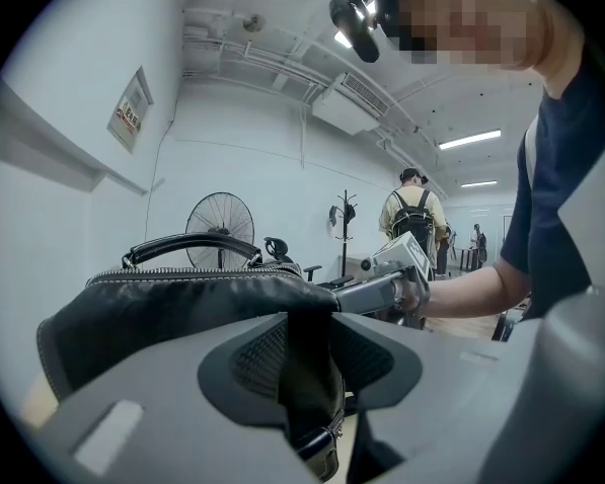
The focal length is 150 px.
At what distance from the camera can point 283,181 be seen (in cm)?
190.8

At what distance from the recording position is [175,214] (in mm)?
1311

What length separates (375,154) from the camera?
2.813m

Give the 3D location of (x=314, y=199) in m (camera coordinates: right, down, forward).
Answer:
(0.175, -0.613, 2.156)

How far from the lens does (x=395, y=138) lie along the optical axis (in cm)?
237.7

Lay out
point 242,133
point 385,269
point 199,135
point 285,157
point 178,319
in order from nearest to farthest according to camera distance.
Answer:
point 178,319 → point 385,269 → point 199,135 → point 242,133 → point 285,157

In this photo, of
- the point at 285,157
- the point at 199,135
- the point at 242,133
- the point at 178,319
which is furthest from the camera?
the point at 285,157

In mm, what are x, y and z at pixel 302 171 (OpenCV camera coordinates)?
(-3, -999, 2037)

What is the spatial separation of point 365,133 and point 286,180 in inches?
86.44

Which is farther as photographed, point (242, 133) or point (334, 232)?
point (334, 232)

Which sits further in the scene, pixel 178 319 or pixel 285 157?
pixel 285 157

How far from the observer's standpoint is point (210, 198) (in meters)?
1.174

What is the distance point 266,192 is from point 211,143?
89.0cm

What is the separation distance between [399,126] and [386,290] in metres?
3.611

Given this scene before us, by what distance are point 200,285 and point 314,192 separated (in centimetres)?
220.0

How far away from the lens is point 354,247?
102.82 inches

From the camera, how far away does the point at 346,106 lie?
1.654 metres

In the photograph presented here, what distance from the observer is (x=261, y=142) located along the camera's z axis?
1722mm

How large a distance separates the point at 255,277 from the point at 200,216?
4.464 ft

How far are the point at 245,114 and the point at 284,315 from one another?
92.59 inches

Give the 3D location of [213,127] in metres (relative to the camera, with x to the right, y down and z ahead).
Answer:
(-1.067, -1.362, 1.403)

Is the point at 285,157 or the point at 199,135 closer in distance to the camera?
the point at 199,135

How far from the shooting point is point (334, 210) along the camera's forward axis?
2145 mm
